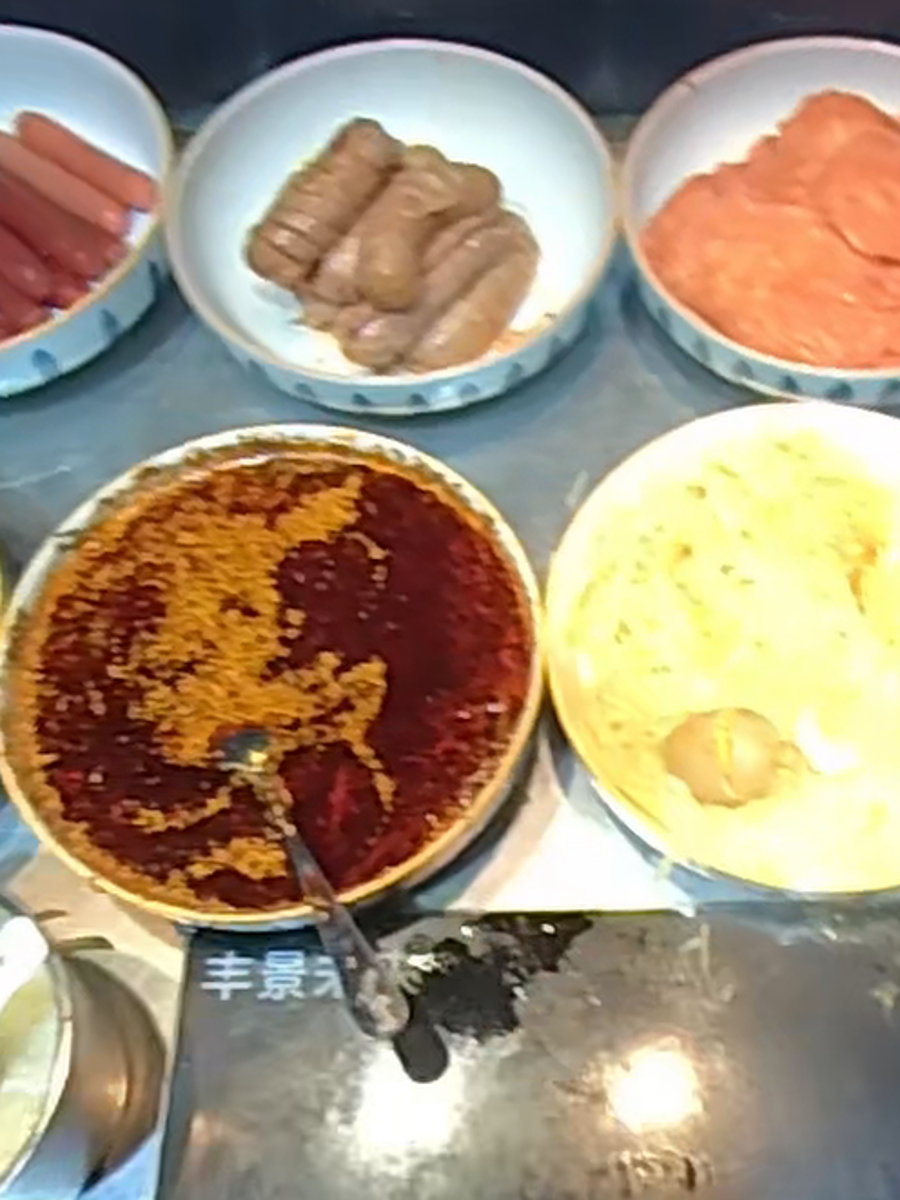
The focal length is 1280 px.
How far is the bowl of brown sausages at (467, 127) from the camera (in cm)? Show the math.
Opposite edges: (163, 220), (615, 220)
Physical span ~ 23.3 cm
Span in pixels = 615 - 163 = 452 px
Distance = focal length * physical span / span in pixels = 1280 * 23.3 / 452 = 66.0 cm
